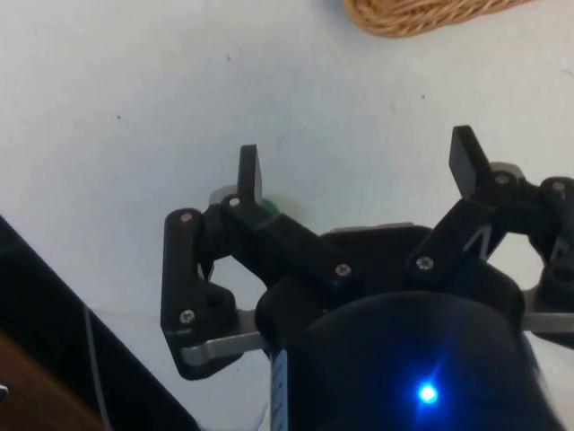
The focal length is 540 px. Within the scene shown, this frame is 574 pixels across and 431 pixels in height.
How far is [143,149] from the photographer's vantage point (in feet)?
1.609

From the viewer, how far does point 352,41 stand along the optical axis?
16.03 inches

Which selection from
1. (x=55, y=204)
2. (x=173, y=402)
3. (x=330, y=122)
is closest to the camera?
(x=330, y=122)

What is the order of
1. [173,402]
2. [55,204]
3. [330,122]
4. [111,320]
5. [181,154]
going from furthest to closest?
[173,402], [111,320], [55,204], [181,154], [330,122]

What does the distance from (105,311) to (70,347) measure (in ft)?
0.381

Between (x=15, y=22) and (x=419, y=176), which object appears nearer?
(x=15, y=22)

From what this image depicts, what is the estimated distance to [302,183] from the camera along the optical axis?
50.7 cm

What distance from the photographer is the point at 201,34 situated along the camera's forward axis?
0.410 metres

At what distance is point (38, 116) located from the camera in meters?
0.472

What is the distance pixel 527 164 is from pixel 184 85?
0.300m

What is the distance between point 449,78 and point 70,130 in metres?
0.322

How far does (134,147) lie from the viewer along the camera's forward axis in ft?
1.605

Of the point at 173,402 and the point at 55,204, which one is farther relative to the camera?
the point at 173,402

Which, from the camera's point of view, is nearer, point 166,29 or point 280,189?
point 166,29

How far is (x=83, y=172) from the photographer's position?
51.4 centimetres

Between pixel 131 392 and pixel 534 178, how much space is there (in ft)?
2.038

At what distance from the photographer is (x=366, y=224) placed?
1.763ft

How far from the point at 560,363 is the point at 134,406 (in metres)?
0.605

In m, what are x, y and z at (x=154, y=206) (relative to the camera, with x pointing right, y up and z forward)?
(-0.133, 0.018, 0.540)

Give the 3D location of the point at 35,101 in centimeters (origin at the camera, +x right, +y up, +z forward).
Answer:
(-21.2, 10.4, 46.1)

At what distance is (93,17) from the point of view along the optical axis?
40.7 cm

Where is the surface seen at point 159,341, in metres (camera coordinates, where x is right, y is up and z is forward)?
(-0.168, -0.151, 0.708)

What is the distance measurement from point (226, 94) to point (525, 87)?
0.234 meters
